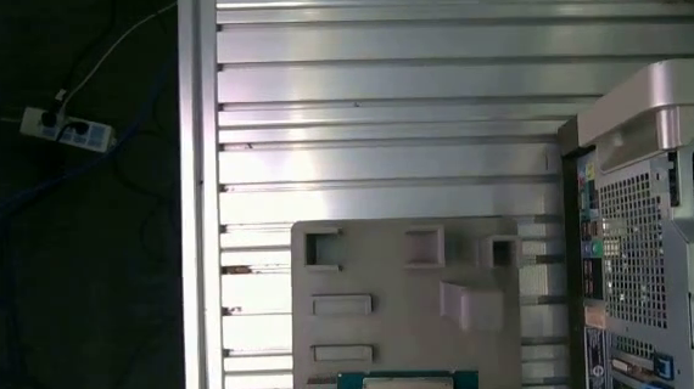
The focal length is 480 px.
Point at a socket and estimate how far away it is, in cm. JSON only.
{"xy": [98, 140], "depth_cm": 125.6}
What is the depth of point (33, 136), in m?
1.263
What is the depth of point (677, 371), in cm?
31.5
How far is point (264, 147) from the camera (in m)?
0.471
